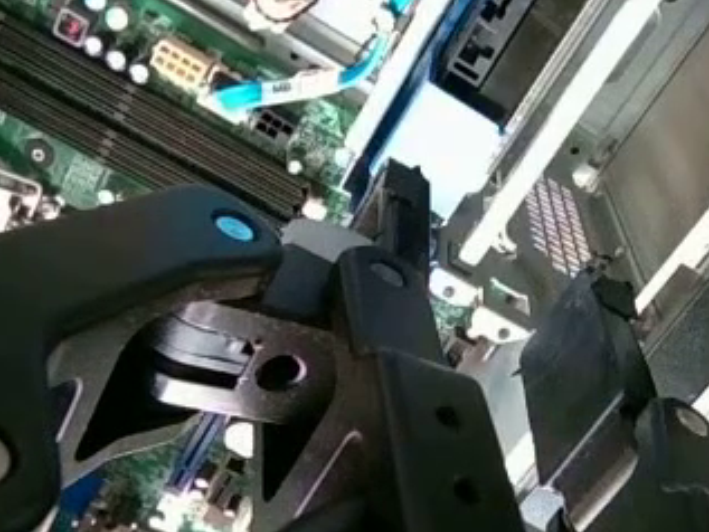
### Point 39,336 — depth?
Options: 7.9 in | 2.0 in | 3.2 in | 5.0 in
3.2 in

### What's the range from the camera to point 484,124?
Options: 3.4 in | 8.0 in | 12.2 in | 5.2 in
8.0 in

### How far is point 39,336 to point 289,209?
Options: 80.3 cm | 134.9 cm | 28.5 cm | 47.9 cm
28.5 cm

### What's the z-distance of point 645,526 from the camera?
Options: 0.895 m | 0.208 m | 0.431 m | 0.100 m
0.100 m

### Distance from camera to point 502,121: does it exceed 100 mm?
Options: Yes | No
Yes

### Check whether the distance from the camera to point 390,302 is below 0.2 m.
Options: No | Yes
Yes

